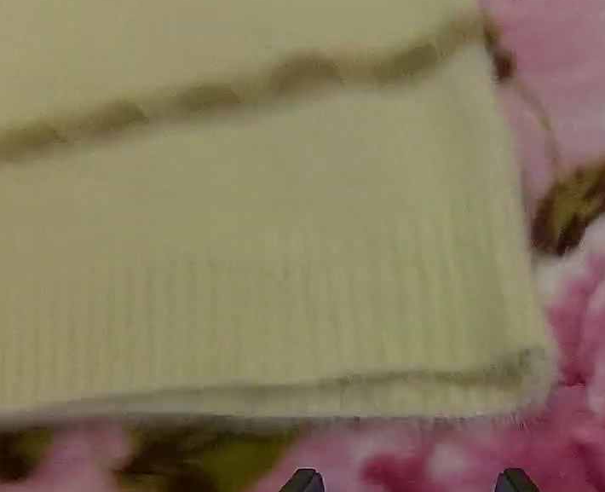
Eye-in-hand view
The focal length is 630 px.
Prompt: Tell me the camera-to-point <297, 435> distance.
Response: 7.6 inches.

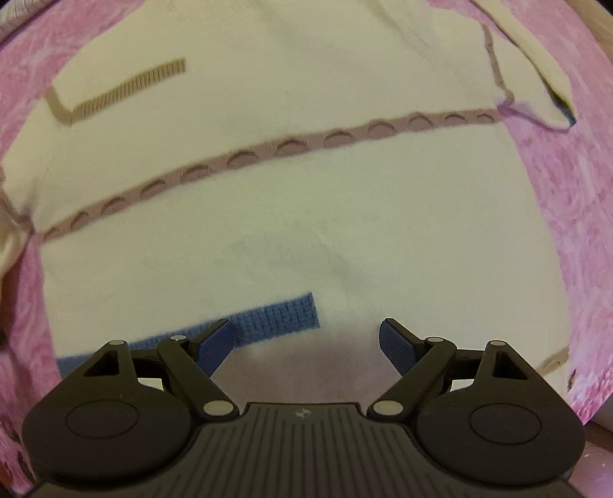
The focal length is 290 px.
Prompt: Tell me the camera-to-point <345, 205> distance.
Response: 7.5 inches.

